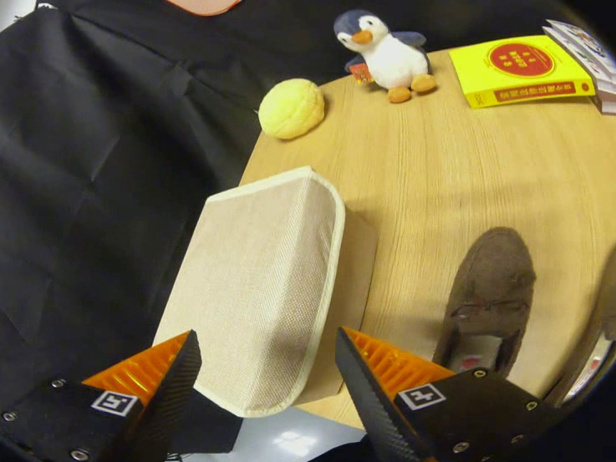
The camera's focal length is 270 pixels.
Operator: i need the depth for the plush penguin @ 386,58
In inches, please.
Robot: Its depth is about 15.8 in.
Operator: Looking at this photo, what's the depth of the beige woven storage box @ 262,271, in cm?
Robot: Looks like 22.9 cm.
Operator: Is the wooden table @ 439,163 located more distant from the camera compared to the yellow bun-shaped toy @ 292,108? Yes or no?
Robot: no
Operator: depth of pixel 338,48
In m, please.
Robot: Approximately 0.612 m.
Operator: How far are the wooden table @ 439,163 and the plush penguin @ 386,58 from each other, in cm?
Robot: Somewhere around 25.4 cm.
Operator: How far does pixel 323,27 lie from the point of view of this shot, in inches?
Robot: 21.4 in.
